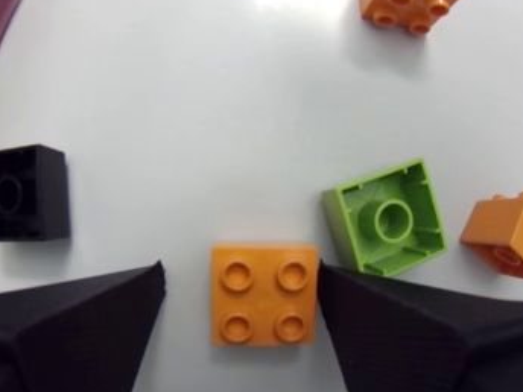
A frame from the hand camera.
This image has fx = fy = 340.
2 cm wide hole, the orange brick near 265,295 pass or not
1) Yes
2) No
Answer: 2) No
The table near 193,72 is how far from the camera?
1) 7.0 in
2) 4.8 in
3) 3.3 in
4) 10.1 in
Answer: 2) 4.8 in
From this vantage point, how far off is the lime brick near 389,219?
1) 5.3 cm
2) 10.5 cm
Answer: 2) 10.5 cm
